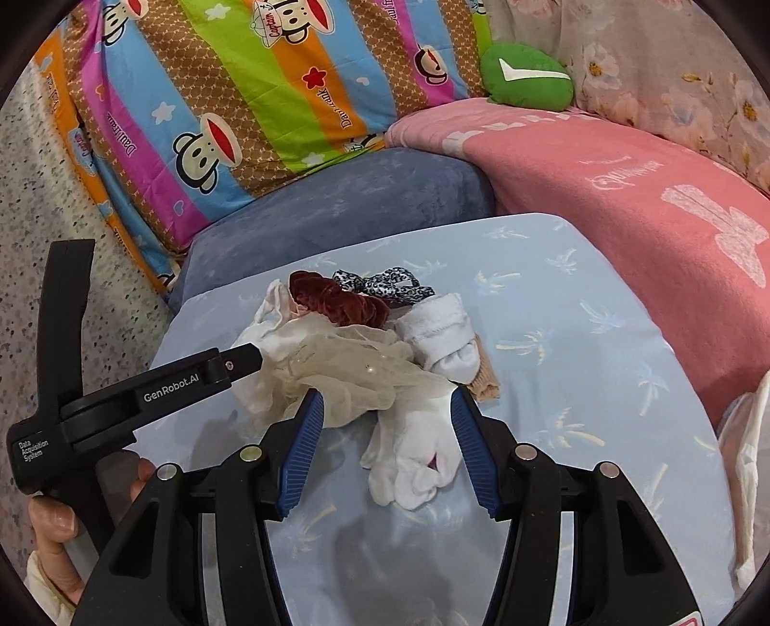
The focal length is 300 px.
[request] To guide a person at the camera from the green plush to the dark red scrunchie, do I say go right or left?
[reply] left
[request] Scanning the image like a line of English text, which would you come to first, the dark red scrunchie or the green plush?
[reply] the dark red scrunchie
